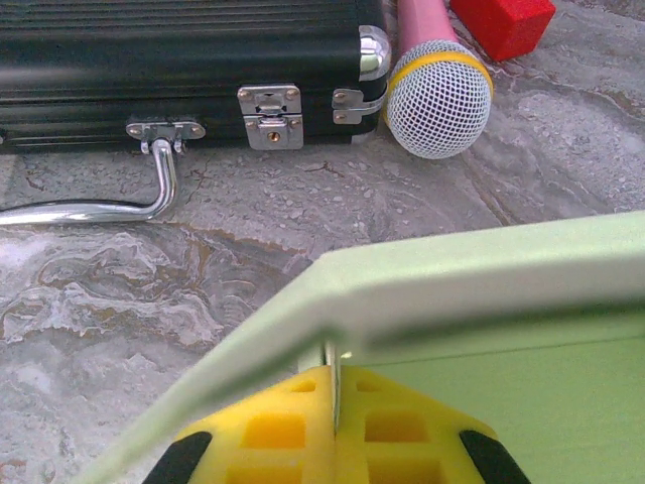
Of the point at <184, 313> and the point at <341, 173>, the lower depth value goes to the point at <184, 313>.
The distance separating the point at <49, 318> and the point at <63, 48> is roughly 115 mm.
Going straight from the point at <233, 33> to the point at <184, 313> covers 121 mm.
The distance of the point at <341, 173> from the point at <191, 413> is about 132 mm.
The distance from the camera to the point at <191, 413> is 161 mm.
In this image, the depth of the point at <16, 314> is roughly 175 mm.
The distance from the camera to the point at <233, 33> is 161 mm.
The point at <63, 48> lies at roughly 158 mm from the camera.
